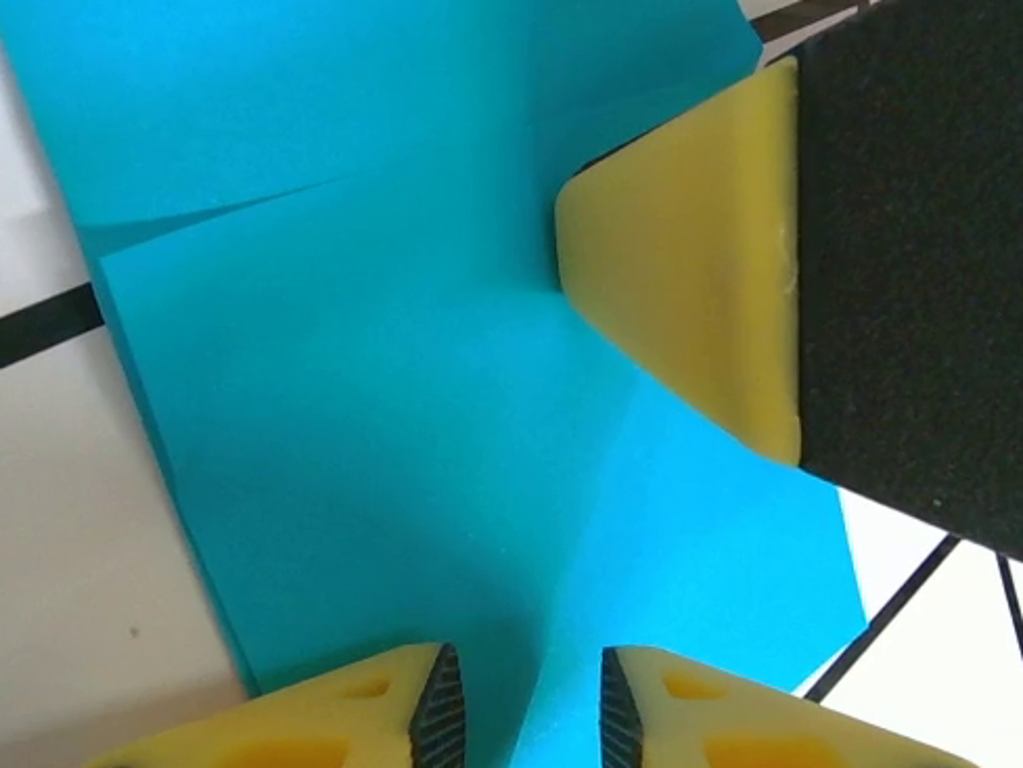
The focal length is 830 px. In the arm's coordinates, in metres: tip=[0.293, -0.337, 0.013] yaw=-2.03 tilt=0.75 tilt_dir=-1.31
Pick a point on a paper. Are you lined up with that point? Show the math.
Paper: pixel (375, 400)
Where the gripper would land, going straight down: (491, 664)
Offset right in the image ≈ -0.016 m
Offset up in the image ≈ 0.032 m
Image right, in the arm's axes = (cos(yaw), sin(yaw)) = (cos(-2.03), sin(-2.03)) = (-0.443, -0.896)
Image up, in the arm's axes = (-sin(yaw), cos(yaw)) = (0.896, -0.443)
Move = offset right × image right + offset up × image up = -0.016 × (-0.443, -0.896) + 0.032 × (0.896, -0.443) = (0.036, 0.000) m
New position = tip + move = (0.293, -0.337) + (0.036, 0.000) = (0.329, -0.337) m
Length of the move = √(0.036² + 0.000²) = 0.036 m
Lined up (within 0.02 m)? 0.036 ≥ 0.02, so no
